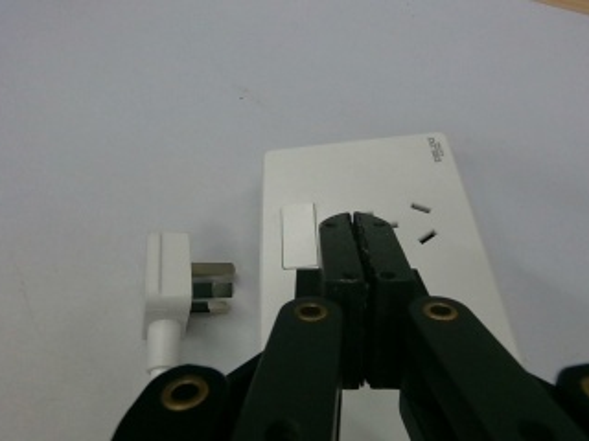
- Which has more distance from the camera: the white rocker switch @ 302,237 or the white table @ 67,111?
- The white table is further away.
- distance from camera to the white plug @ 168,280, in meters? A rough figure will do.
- The depth is 0.15 m.
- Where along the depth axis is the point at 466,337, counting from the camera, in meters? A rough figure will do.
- Roughly 0.06 m from the viewpoint.
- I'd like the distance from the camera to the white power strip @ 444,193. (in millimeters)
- Approximately 160 mm.
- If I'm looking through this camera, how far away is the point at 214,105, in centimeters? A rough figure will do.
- Approximately 25 cm.
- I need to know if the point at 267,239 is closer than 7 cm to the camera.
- No
